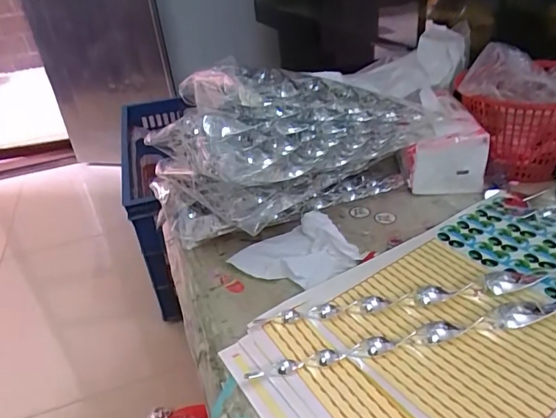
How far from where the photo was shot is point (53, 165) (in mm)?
2636

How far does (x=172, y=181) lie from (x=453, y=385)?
1.315 feet

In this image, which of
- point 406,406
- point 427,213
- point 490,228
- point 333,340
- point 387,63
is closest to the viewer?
point 406,406

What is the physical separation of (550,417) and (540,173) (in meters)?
0.400

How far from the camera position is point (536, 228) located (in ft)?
1.698

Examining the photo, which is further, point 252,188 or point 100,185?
point 100,185

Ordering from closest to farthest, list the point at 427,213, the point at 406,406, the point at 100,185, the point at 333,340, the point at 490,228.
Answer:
1. the point at 406,406
2. the point at 333,340
3. the point at 490,228
4. the point at 427,213
5. the point at 100,185

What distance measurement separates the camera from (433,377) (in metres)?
0.370

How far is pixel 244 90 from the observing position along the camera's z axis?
0.496 meters

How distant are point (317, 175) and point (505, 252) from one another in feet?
0.752

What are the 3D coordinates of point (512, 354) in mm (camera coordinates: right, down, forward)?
(193, 120, 378)

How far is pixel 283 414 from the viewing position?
360mm

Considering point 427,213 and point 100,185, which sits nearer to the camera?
point 427,213

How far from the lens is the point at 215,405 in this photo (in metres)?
0.374

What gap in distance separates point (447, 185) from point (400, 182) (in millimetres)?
63

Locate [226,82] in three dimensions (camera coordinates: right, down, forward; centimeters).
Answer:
(-5.9, -14.4, 52.2)

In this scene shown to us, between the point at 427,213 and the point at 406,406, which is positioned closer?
the point at 406,406

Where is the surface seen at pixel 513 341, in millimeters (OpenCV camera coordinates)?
(199, 112, 388)

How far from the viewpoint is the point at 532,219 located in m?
0.532

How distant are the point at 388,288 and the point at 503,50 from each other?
0.350 m

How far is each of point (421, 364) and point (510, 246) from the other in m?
0.197

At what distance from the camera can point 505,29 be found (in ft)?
3.043

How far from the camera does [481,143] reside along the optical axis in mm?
592
